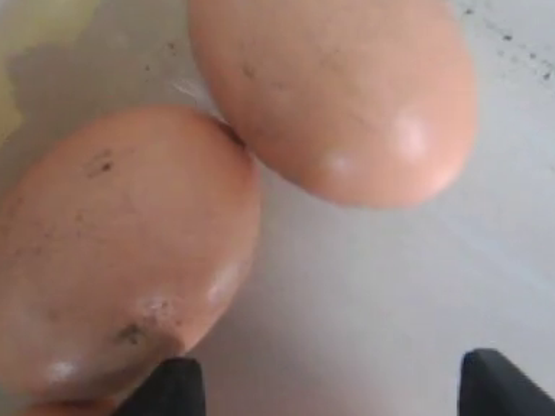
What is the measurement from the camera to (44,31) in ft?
0.496

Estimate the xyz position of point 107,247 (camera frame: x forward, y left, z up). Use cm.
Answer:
(11.6, 2.7, -0.6)

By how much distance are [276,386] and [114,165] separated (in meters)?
0.064

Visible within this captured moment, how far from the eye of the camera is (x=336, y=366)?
15.5cm

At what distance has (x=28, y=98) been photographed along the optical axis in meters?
0.153

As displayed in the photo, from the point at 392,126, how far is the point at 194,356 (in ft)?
0.248

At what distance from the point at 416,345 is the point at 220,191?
62 millimetres

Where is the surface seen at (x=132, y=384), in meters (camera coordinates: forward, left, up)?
(0.121, 0.024, -0.030)

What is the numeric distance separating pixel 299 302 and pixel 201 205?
0.046 meters

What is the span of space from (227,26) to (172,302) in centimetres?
4.5

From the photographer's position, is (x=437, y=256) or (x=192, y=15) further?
(x=437, y=256)

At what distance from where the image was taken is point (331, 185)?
113 millimetres

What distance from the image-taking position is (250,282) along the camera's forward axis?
0.154 m

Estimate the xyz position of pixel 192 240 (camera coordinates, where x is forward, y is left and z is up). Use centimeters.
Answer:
(11.6, 1.4, -0.5)

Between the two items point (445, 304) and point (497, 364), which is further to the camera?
point (445, 304)

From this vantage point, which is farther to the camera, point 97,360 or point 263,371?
point 263,371

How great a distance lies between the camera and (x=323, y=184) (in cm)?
11.4

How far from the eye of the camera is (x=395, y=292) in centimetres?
15.2

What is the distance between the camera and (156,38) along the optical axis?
151 mm

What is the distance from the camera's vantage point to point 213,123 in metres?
0.128
